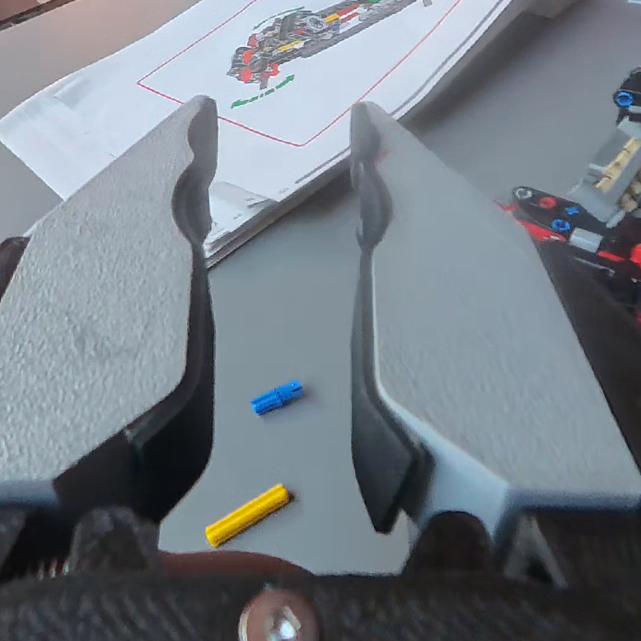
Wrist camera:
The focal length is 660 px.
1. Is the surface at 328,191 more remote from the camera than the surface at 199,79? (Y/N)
N
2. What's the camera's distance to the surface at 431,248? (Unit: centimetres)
9.3 cm
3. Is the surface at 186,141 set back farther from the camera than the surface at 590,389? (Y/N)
Y
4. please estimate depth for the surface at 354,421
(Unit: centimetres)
8.3 cm
